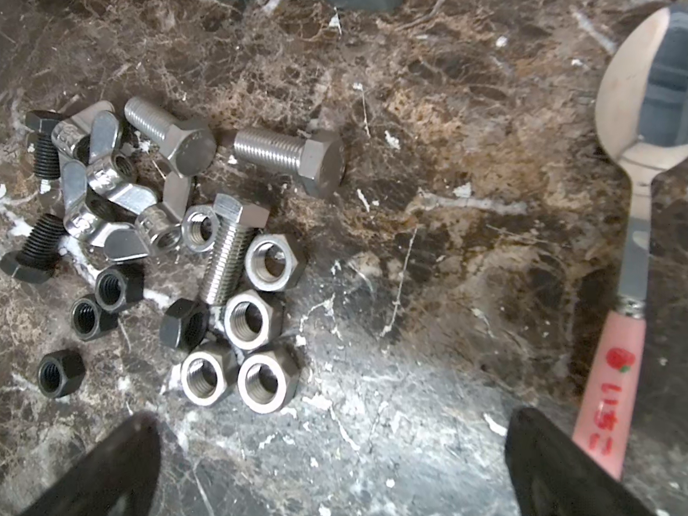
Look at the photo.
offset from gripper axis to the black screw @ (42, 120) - left: 16 cm; up: 3 cm
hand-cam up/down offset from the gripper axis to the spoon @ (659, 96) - up: 6 cm
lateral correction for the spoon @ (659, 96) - right
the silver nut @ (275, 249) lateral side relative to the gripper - left
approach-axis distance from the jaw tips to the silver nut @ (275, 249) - 10 cm
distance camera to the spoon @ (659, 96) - 12 cm
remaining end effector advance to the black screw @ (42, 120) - 16 cm
